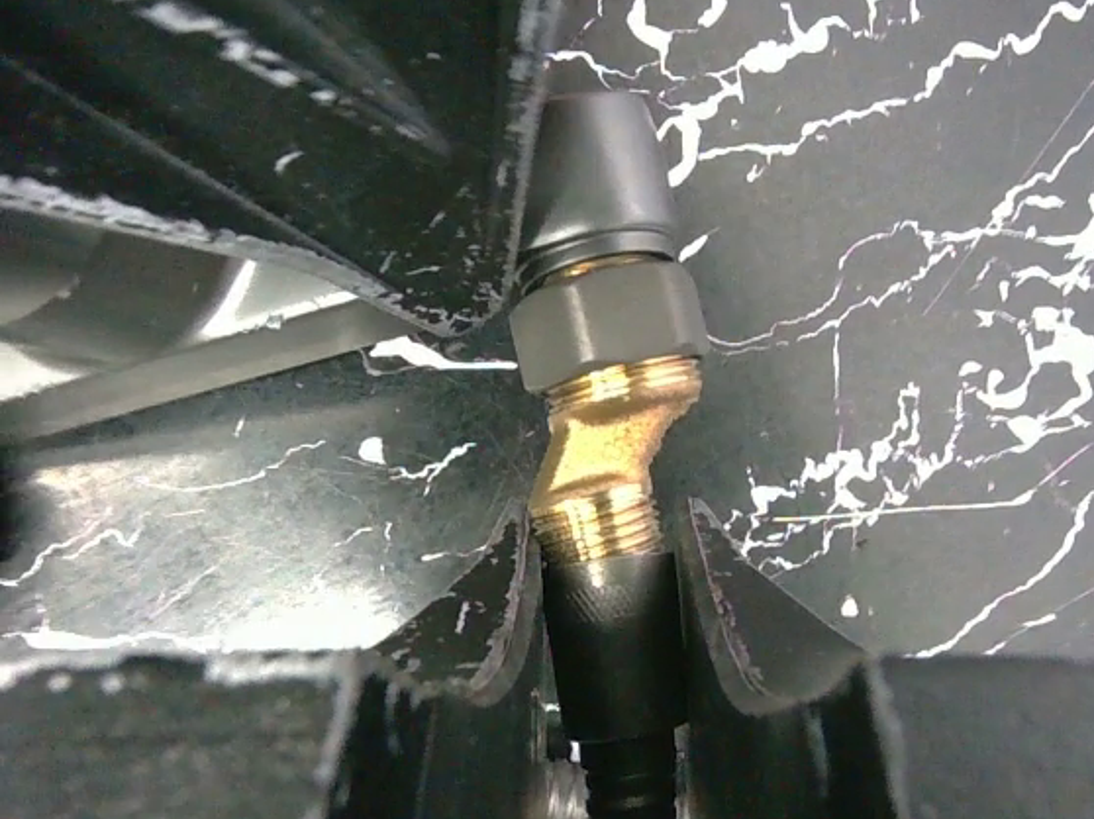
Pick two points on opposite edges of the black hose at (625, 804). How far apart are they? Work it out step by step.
True span ≈ 1.3 cm
Edges: (587, 804), (675, 804)
Apparent span = 675 - 587 = 88 px
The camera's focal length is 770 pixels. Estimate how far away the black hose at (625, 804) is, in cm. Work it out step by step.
Depth = focal length * true span / apparent span = 770 * 1.3 / 88 = 11.4 cm
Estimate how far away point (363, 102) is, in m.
0.078
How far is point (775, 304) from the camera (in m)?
0.205
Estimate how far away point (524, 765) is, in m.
0.089
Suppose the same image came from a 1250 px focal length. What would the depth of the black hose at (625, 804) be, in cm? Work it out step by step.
Depth = focal length * true span / apparent span = 1250 * 1.3 / 88 = 18.5 cm
